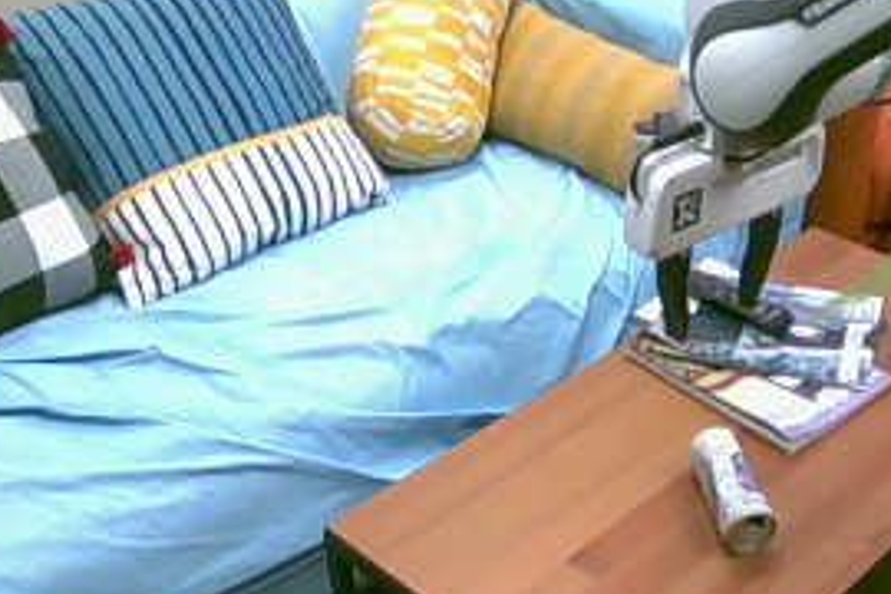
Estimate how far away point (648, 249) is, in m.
0.993
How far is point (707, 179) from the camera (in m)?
1.005
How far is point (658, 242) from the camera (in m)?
0.994
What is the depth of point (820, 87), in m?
0.807
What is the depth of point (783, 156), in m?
1.057
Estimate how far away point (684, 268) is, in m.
1.043
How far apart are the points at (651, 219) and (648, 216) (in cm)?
0.4
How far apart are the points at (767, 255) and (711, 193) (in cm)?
12.2
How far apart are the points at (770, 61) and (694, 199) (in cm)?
20.1
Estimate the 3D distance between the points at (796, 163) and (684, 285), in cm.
13.8
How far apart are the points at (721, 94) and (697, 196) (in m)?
0.172
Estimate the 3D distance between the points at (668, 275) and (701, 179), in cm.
9.2
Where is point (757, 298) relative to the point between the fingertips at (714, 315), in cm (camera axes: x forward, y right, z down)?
1.1, 3.8, -1.5
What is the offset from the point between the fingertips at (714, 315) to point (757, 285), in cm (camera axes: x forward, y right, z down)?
0.4, 3.7, -2.6
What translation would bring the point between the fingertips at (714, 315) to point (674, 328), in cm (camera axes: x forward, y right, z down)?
-3.1, -3.6, 1.2
